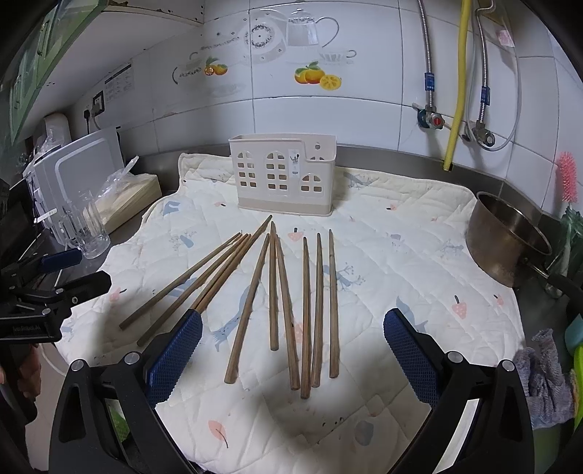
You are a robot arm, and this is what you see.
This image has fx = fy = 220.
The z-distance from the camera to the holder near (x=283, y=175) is 14.9 inches.
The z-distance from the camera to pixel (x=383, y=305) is 9.5 inches.
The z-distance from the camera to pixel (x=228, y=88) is 16.5 inches.
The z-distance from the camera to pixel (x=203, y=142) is 20.3 inches.
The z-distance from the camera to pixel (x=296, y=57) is 13.8 inches.
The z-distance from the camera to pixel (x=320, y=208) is 15.9 inches.
